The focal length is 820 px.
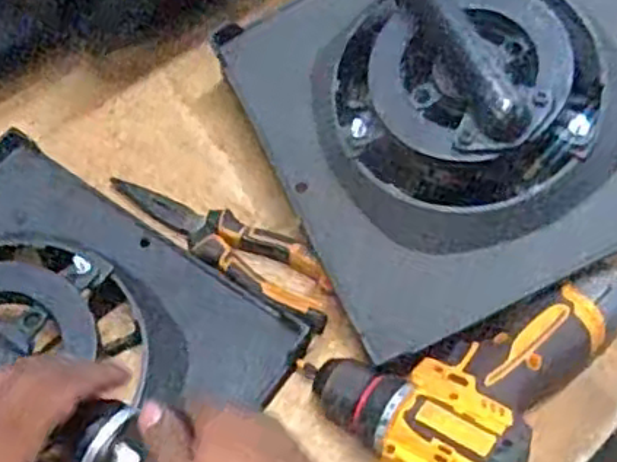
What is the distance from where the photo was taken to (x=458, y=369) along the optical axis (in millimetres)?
550

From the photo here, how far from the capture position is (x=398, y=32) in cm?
58.0

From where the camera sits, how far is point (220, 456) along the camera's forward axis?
1.364 ft

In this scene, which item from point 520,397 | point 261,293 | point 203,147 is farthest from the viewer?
point 203,147

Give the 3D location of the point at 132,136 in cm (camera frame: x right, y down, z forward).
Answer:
(-15.1, -8.1, 69.3)

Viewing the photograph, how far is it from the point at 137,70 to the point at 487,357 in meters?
0.389

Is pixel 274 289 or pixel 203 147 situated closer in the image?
pixel 274 289

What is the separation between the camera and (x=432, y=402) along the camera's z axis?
52.0cm

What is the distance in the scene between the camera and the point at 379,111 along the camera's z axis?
0.568 m

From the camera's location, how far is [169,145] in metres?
0.690

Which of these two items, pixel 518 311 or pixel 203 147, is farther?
pixel 203 147

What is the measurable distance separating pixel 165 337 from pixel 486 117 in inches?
10.55

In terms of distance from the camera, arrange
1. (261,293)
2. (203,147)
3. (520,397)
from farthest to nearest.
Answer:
(203,147) → (261,293) → (520,397)

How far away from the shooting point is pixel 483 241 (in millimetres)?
594

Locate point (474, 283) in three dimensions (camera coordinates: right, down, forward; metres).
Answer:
(0.120, 0.038, 0.596)

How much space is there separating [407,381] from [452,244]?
0.114 meters

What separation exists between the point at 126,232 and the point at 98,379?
0.688 ft

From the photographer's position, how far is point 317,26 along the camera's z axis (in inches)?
25.08

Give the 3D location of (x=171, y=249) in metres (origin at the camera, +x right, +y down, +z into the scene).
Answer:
(-0.106, 0.015, 0.630)

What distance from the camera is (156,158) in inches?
26.91

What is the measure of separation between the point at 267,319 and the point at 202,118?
0.209 meters

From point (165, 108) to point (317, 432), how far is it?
310mm

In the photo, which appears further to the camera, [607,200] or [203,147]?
[203,147]
